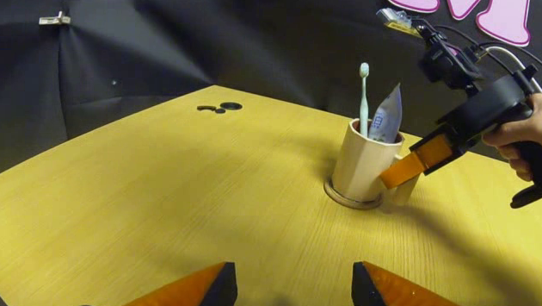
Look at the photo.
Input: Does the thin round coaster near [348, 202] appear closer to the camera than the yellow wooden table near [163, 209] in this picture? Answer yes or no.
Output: no
